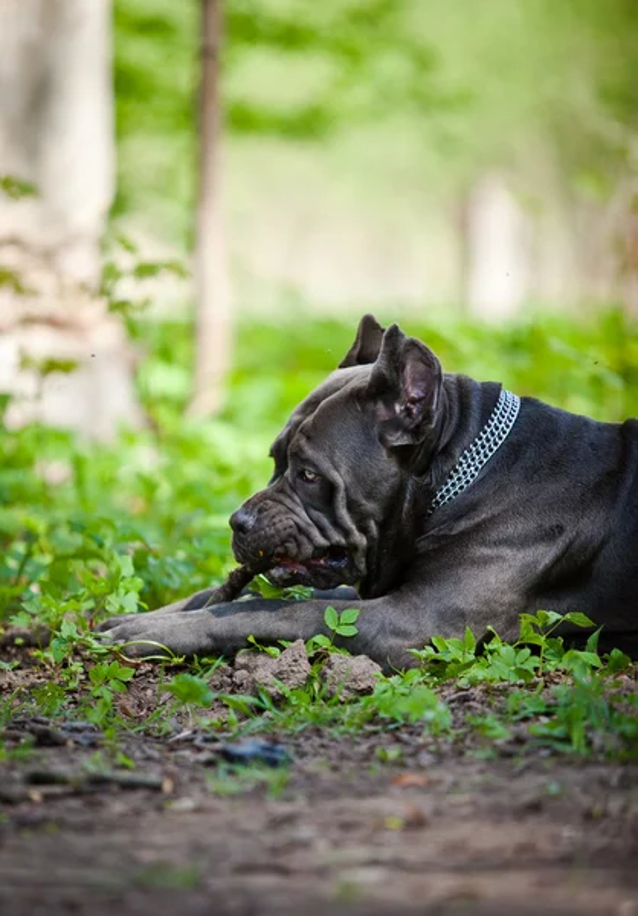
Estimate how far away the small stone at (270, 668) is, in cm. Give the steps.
Endpoints: (231, 677), (310, 664)
Physical span ≈ 27.6 cm
Span in the image = sqrt((310 - 231)^2 + (677 - 664)^2) = 80 px
Focal length ≈ 1180 px
Depth = focal length * physical span / span in the image = 1180 * 27.6 / 80 = 407.1 cm
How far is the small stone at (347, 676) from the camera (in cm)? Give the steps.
Endpoints: (319, 674), (382, 674)
Physical span ≈ 21.1 cm
Span in the image = 382 - 319 = 63 px
Depth = focal length * physical span / span in the image = 1180 * 21.1 / 63 = 395.2 cm
